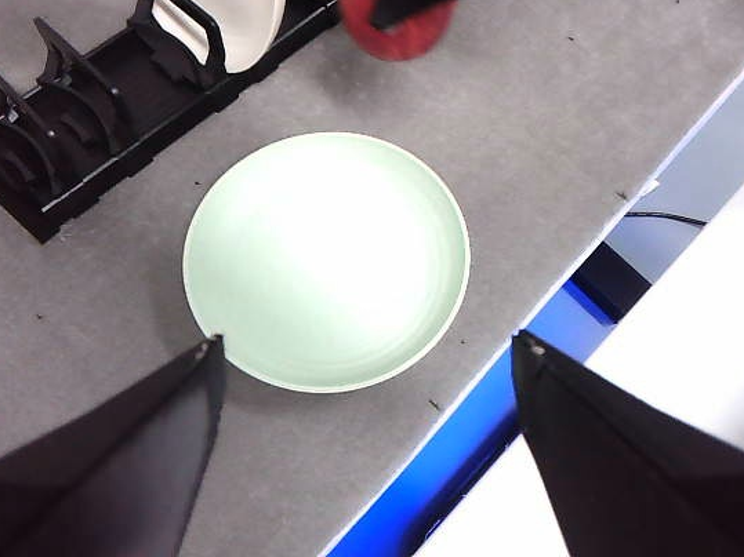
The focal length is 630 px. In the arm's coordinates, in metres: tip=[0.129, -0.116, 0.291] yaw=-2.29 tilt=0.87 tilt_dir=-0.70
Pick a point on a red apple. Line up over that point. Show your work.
Red apple: pixel (403, 40)
Where the gripper would land: (382, 505)
Error right in the picture ≈ 0.022 m
Error up in the picture ≈ 0.306 m
Picture right, in the arm's axes = (cos(yaw), sin(yaw)) = (cos(-2.29), sin(-2.29)) = (-0.659, -0.752)
Picture up, in the arm's axes = (-sin(yaw), cos(yaw)) = (0.752, -0.659)
Move = error right · picture right + error up · picture up = 0.022 · (-0.659, -0.752) + 0.306 · (0.752, -0.659) = (0.216, -0.218) m
New position = tip + move = (0.129, -0.116) + (0.216, -0.218) = (0.345, -0.334) m
Distance to move = √(0.216² + (-0.218)²) = 0.307 m
Lined up to begin with (within 0.02 m)? 0.307 ≥ 0.02, so no
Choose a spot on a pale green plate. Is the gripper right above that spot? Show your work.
Pale green plate: pixel (327, 259)
Where the gripper would land: (382, 505)
Error right in the picture ≈ -0.037 m
Error up in the picture ≈ 0.162 m
Picture right, in the arm's axes = (cos(yaw), sin(yaw)) = (cos(-2.29), sin(-2.29)) = (-0.659, -0.752)
Picture up, in the arm's axes = (-sin(yaw), cos(yaw)) = (0.752, -0.659)
Move = error right · picture right + error up · picture up = -0.037 · (-0.659, -0.752) + 0.162 · (0.752, -0.659) = (0.146, -0.079) m
New position = tip + move = (0.129, -0.116) + (0.146, -0.079) = (0.275, -0.195) m
Distance to move = √(0.146² + (-0.079)²) = 0.166 m
Lined up (within 0.02 m)? 0.166 ≥ 0.02, so no
